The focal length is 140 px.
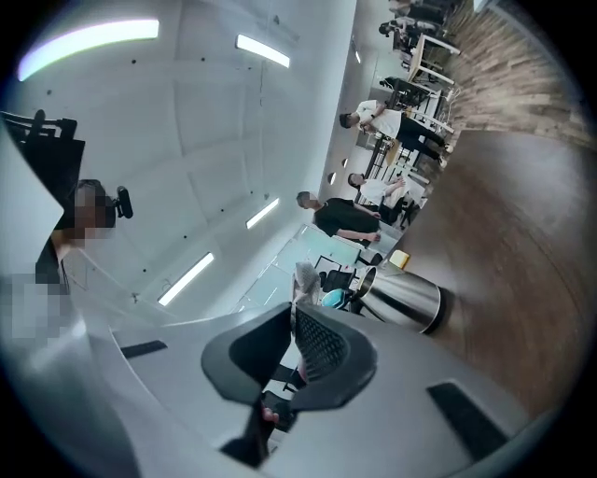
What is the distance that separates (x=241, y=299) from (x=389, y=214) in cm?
356.7

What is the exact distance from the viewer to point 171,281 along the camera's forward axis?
236.8cm

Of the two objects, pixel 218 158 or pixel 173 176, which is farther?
pixel 218 158

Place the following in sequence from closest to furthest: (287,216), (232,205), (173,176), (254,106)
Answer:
(173,176) < (254,106) < (232,205) < (287,216)

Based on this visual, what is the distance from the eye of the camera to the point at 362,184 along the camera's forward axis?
205.1 centimetres

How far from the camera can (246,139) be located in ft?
9.54

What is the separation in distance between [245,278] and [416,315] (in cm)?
367.7

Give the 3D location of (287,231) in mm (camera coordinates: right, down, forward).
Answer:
(-302, -118, 4808)

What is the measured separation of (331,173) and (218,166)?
4.31m

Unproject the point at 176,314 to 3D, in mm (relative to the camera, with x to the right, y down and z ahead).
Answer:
(-2816, 1853, 2448)

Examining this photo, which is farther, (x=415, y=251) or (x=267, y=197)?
(x=267, y=197)

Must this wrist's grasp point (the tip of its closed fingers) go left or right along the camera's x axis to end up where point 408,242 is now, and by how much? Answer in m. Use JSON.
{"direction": "right", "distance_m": 0.577}

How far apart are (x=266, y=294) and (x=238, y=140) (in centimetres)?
370.7

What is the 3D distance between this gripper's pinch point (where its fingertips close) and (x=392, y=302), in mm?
319

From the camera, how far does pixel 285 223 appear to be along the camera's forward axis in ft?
16.70

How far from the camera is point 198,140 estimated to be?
197.7 cm

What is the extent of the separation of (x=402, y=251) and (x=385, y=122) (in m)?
1.93

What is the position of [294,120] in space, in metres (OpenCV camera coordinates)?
(-0.063, -3.239, 3.333)

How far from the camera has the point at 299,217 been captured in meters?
5.39

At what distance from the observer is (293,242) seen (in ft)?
14.84

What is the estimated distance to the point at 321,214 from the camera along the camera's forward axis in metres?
1.57

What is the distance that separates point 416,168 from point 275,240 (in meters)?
4.26

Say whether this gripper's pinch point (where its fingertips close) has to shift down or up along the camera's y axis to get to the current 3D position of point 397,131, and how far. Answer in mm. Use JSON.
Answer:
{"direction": "up", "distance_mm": 1495}

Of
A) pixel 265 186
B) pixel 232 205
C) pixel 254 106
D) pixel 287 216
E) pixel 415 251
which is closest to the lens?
pixel 415 251

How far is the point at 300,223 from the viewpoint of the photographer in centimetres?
521.7

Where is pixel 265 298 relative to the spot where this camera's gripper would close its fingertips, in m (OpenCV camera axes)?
(-0.743, 1.462, 3.073)

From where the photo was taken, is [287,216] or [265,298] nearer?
[265,298]
